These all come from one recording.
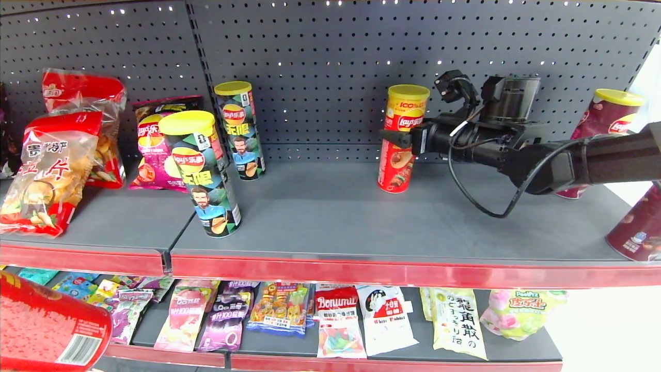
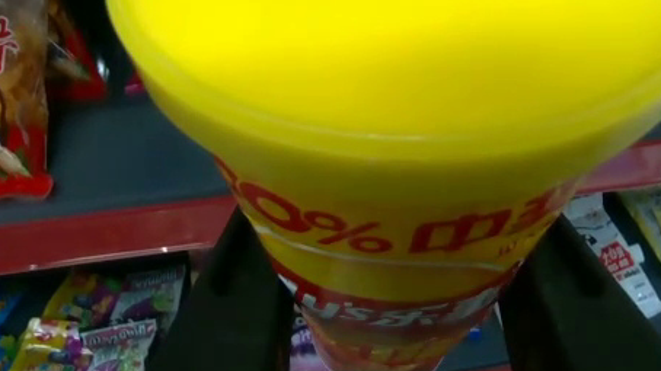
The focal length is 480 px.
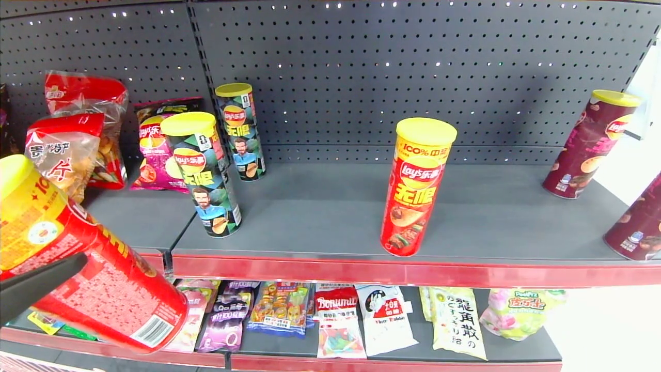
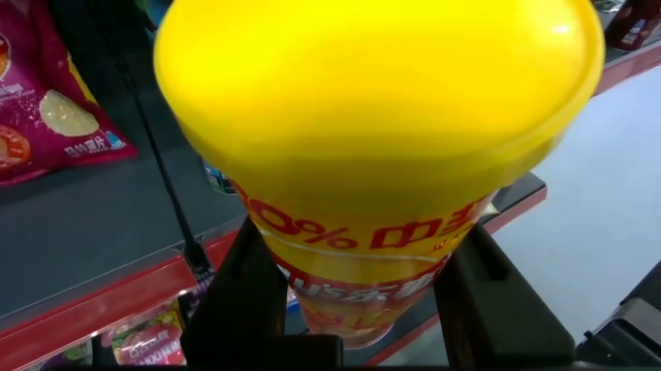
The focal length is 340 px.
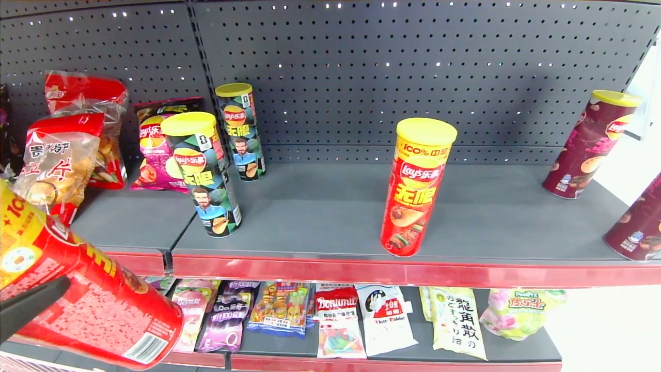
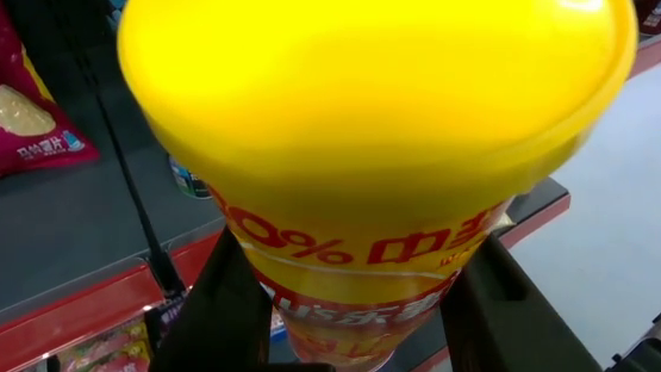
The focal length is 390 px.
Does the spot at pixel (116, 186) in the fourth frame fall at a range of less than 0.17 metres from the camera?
No

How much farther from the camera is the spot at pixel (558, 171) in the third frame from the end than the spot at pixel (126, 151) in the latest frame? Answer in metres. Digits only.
1.353

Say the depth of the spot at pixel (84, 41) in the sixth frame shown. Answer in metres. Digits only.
0.457

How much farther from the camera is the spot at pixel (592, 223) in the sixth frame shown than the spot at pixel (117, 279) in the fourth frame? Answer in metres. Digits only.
1.313

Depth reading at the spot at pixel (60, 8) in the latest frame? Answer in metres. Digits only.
0.427

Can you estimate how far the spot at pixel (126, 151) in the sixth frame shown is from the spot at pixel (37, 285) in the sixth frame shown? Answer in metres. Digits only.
0.159

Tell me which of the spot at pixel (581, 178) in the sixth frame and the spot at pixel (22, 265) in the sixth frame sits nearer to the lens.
spot at pixel (22, 265) in the sixth frame

